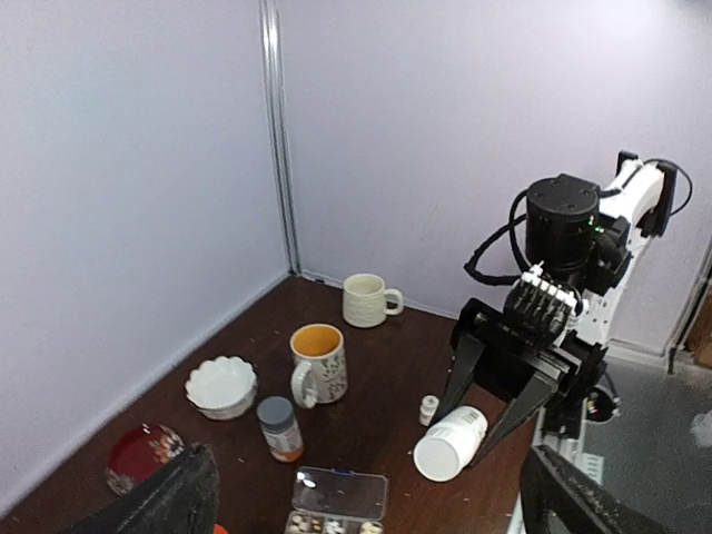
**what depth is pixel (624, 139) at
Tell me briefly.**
Along the camera's viewing axis, pixel (624, 139) is 547 mm out.

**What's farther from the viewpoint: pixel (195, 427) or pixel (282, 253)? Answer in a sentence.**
Comparing pixel (282, 253) and pixel (195, 427), the more distant object is pixel (282, 253).

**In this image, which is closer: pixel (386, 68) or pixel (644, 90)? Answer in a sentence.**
Of pixel (386, 68) and pixel (644, 90), the shallower in depth is pixel (644, 90).

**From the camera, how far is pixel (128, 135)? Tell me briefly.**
The camera's distance to pixel (128, 135) comes out to 560 mm.

